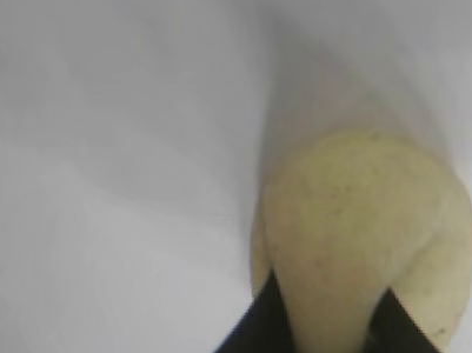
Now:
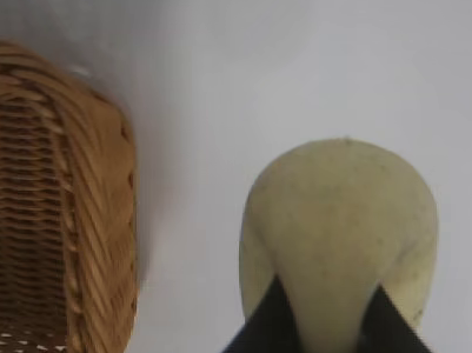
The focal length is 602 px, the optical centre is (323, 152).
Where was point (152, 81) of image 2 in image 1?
out of view
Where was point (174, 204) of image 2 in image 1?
out of view
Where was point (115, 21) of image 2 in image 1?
out of view
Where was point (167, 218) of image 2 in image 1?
out of view
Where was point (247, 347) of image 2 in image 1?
on the gripper
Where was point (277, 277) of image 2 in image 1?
on the gripper
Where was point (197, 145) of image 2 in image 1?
out of view
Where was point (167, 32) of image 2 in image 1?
out of view
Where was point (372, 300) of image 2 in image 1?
on the gripper
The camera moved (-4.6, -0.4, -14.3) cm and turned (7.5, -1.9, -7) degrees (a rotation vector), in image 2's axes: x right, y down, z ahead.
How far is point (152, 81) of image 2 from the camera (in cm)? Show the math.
Same point in image 1: out of view, so can't triangulate
Depth: about 30.3 cm
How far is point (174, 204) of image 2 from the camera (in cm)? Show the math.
Same point in image 1: out of view, so can't triangulate
Depth: about 31.4 cm
